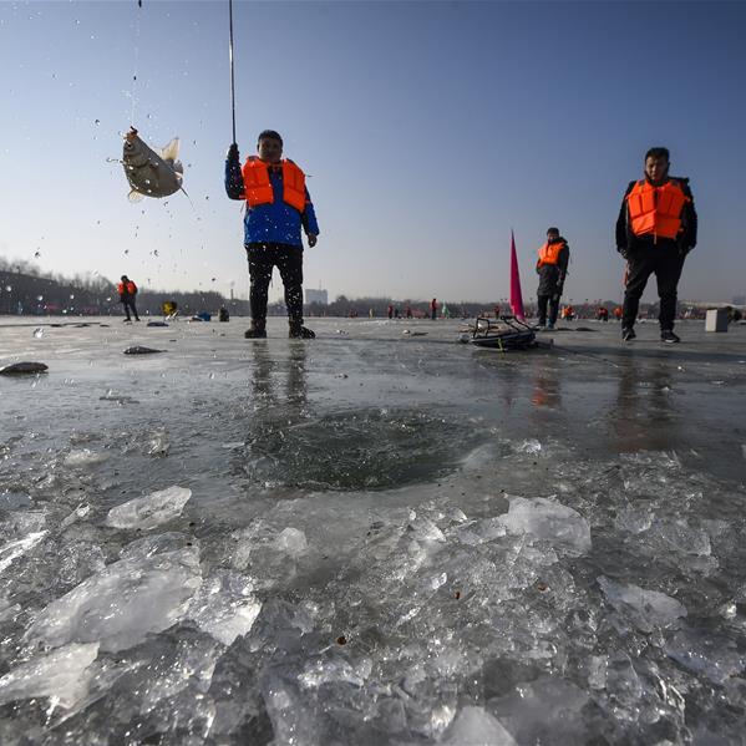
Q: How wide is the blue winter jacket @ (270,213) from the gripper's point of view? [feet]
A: Best guess: 2.3 feet.
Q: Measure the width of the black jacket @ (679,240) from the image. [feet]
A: It's about 2.0 feet across.
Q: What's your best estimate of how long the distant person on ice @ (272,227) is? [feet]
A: It measures roughly 5.9 feet.
